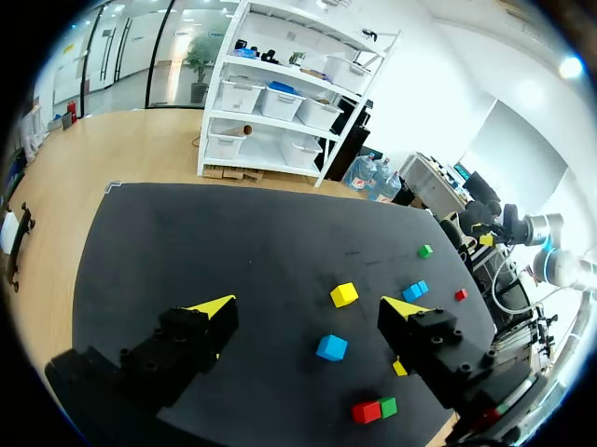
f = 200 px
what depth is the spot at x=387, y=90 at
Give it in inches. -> about 65.5 in
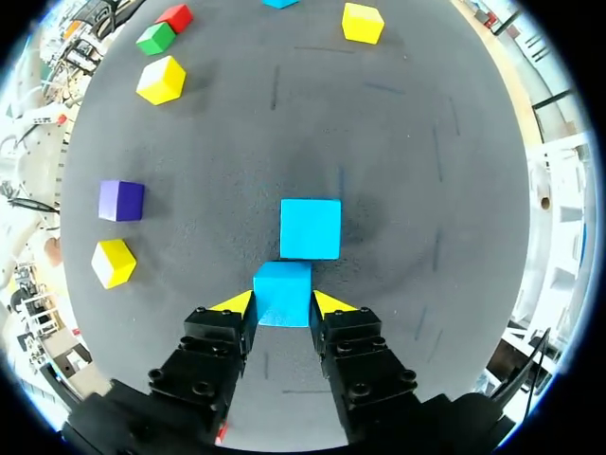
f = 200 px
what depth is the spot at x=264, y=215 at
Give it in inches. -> about 5.0 in
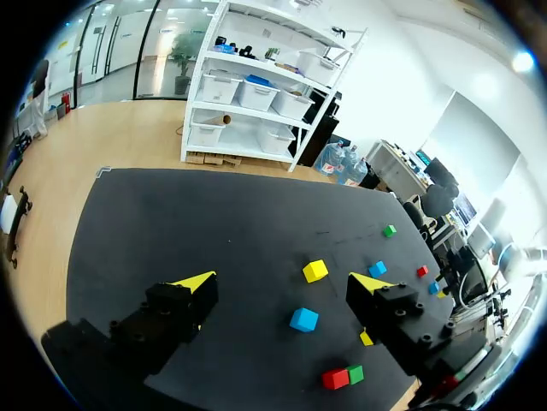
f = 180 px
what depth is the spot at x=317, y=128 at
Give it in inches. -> about 67.1 in
